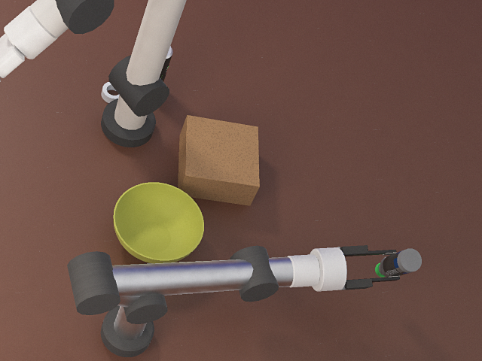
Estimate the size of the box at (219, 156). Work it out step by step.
Physical span ≈ 17.9 cm
Edge pixels: (213, 200), (225, 121)
Span in the image = sqrt((225 - 213)^2 + (200 - 121)^2) = 80 px
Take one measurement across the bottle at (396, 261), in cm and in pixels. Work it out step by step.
Physical span ≈ 4.3 cm
Edge pixels: (394, 253), (401, 274)
Span in the image = sqrt((401 - 394)^2 + (274 - 253)^2) = 22 px
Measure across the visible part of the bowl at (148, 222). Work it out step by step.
Physical span ≈ 18.1 cm
Edge pixels: (114, 222), (203, 222)
Span in the image = 203 - 114 = 89 px
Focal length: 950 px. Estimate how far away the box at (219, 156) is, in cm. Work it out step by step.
Distance = focal length * physical span / span in the image = 950 * 17.9 / 80 = 212.6 cm
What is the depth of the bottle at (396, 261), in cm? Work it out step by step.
Distance = focal length * physical span / span in the image = 950 * 4.3 / 22 = 185.7 cm
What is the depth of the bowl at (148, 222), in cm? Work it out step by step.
Distance = focal length * physical span / span in the image = 950 * 18.1 / 89 = 193.2 cm
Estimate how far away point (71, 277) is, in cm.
158.6
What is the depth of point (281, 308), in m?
1.942
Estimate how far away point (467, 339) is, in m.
2.023
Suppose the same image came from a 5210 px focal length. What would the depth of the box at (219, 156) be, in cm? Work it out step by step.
Distance = focal length * physical span / span in the image = 5210 * 17.9 / 80 = 1165.7 cm
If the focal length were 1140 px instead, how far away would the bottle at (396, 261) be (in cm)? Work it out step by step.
Distance = focal length * physical span / span in the image = 1140 * 4.3 / 22 = 222.8 cm
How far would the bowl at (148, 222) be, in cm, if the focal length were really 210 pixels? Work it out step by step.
Distance = focal length * physical span / span in the image = 210 * 18.1 / 89 = 42.7 cm
